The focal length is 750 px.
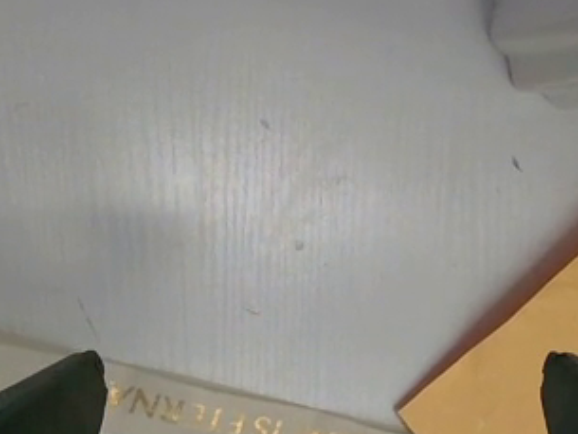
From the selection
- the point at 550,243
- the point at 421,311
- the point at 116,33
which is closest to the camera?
the point at 116,33

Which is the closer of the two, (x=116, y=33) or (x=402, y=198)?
(x=116, y=33)

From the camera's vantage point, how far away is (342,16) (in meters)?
0.272

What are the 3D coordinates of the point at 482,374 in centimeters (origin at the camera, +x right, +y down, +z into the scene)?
(8.1, 6.6, 30.4)

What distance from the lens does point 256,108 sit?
264 millimetres

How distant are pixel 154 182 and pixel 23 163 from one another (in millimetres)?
41

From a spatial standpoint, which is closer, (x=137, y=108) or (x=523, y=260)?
(x=137, y=108)

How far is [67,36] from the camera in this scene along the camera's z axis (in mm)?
240

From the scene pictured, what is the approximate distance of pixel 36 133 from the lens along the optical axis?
23.9cm

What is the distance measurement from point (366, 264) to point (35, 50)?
0.449 feet

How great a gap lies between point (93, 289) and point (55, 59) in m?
0.074

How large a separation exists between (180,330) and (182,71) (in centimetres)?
8.8

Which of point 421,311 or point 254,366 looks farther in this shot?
point 421,311

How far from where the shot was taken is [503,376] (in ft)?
1.008

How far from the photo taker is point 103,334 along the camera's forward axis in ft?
0.826

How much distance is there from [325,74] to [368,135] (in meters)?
0.028

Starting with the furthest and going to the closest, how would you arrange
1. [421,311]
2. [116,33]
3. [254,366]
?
[421,311] > [254,366] > [116,33]

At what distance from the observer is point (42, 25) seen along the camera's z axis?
23.7cm

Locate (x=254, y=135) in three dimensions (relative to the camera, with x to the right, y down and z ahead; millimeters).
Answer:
(-12, -28, 265)

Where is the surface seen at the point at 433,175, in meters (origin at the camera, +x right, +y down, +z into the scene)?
(0.057, -0.016, 0.292)

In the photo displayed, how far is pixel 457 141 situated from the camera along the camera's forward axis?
295mm

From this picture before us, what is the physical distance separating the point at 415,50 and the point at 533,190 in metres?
0.080

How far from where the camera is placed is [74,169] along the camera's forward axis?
0.244 m
